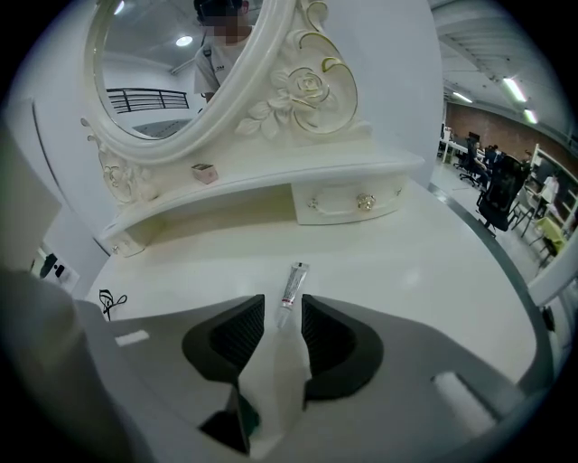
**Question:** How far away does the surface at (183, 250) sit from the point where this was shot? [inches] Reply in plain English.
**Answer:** The camera sees the surface at (183, 250) at a depth of 8.7 in.

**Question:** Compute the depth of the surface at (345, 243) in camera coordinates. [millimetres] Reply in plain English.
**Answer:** Looking through the camera, the surface at (345, 243) is about 166 mm away.

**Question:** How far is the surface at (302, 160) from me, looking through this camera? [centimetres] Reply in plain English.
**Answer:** The range from the camera to the surface at (302, 160) is 16.0 cm.

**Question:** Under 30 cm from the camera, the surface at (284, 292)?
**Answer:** Yes.

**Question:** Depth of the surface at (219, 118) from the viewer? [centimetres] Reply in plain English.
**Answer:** The z-distance from the camera to the surface at (219, 118) is 17.6 cm.

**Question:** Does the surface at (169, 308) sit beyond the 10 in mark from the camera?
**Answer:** No.

